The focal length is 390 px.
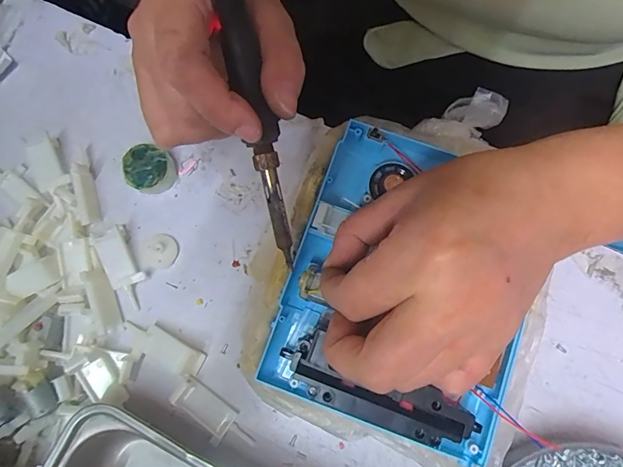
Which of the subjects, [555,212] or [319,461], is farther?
[319,461]

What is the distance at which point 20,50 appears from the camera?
0.993ft

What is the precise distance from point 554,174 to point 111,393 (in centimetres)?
27.7

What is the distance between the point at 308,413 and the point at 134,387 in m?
0.12

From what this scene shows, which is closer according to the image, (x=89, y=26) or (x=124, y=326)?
(x=124, y=326)

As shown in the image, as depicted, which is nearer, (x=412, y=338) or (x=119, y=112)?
(x=412, y=338)

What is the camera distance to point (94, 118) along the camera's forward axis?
290 millimetres

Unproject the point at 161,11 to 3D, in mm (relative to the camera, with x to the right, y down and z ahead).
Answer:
(-63, -94, 166)

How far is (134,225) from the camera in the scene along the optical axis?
27.9 cm

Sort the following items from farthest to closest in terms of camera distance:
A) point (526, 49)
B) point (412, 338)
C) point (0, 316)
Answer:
point (526, 49), point (0, 316), point (412, 338)

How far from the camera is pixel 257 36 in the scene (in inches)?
7.43

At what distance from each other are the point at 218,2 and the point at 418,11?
170mm

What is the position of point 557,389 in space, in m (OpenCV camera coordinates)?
(0.158, 0.100, 0.254)

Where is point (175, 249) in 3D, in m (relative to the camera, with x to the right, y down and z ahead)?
(-0.094, 0.011, 0.273)

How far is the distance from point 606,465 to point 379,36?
335 millimetres

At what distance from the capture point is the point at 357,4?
14.79 inches

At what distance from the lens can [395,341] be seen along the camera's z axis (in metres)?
0.15

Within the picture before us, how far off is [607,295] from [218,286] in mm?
262

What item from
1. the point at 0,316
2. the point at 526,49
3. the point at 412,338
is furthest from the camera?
the point at 526,49

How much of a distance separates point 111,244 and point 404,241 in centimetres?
20.3

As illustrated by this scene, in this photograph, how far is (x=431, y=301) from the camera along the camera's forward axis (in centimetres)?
15.2

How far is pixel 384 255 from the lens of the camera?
6.29 inches

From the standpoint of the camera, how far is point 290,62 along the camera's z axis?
0.18m
